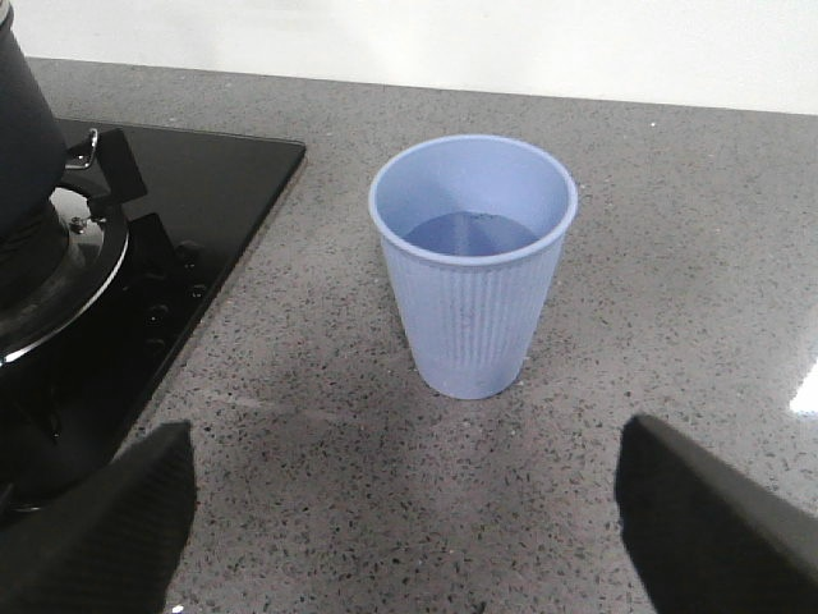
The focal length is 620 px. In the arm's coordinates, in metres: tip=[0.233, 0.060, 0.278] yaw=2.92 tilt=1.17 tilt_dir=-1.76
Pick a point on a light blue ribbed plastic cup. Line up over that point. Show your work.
Light blue ribbed plastic cup: pixel (473, 211)
Going straight down, the gripper lands: below the picture
Gap right in the picture ≈ 0.023 m
Gap up in the picture ≈ 0.169 m
Picture right, in the arm's axes = (cos(yaw), sin(yaw)) = (cos(2.92), sin(2.92)) = (-0.976, 0.220)
Picture up, in the arm's axes = (-sin(yaw), cos(yaw)) = (-0.220, -0.976)
Move = gap right × picture right + gap up × picture up = 0.023 × (-0.976, 0.220) + 0.169 × (-0.220, -0.976) = (-0.060, -0.160) m
Target = tip + move = (0.233, 0.060) + (-0.060, -0.160) = (0.173, -0.100) m
Length of the move = √((-0.060)² + (-0.160)²) = 0.171 m
Lined up before moving (within 0.02 m)? 0.171 ≥ 0.02, so no
